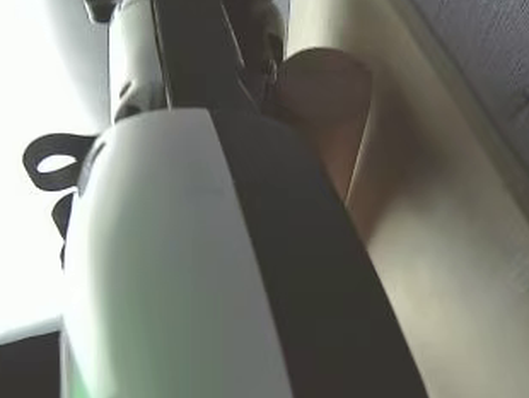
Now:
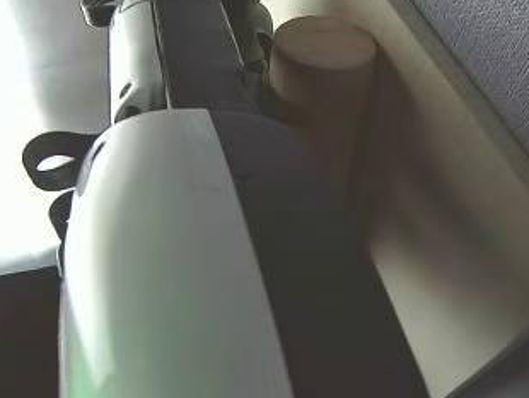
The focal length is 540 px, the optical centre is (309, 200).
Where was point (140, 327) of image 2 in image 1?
on the gripper
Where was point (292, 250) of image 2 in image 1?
on the gripper
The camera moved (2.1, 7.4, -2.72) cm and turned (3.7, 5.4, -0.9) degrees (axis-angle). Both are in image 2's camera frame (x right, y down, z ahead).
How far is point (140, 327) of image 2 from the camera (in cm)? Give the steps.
Same point in image 1: it moves with the camera, so can't triangulate
Depth by eye ≈ 5.9 cm
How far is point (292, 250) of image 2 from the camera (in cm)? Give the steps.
Same point in image 1: it moves with the camera, so can't triangulate
Depth by eye ≈ 6.6 cm
